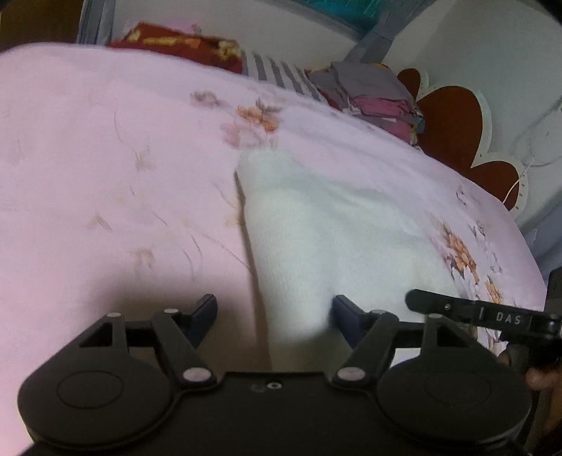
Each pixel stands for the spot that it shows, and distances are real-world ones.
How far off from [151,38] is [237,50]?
384 mm

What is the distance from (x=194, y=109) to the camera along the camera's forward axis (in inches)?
9.27

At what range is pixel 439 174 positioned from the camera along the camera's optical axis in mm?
511

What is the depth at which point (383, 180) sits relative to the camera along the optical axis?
33.5 centimetres

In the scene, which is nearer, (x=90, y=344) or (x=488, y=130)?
(x=90, y=344)

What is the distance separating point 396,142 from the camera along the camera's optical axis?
47.9cm

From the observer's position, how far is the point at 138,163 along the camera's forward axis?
16.6cm

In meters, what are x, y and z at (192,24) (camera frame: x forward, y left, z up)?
(1.079, 0.500, 1.249)

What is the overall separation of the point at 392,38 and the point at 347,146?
1691mm

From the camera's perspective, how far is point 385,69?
131.1cm

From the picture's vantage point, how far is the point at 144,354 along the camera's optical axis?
0.11m

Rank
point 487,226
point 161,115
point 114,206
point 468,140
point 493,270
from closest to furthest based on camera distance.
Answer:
point 114,206, point 161,115, point 493,270, point 487,226, point 468,140

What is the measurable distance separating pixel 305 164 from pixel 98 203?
201mm

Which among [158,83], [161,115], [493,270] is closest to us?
[161,115]

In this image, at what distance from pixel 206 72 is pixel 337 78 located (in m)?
1.28

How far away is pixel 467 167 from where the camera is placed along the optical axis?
1.07m

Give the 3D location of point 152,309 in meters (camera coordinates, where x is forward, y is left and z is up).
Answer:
(0.120, 0.065, -0.038)

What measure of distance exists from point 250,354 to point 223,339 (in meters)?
0.02

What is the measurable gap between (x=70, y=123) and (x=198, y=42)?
1.03 metres

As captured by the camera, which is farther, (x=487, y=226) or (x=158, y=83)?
(x=487, y=226)

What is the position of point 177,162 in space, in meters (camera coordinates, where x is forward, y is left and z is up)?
(0.184, 0.077, 0.058)

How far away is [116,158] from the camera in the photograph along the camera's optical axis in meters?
0.16

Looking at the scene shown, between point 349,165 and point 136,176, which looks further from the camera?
point 349,165
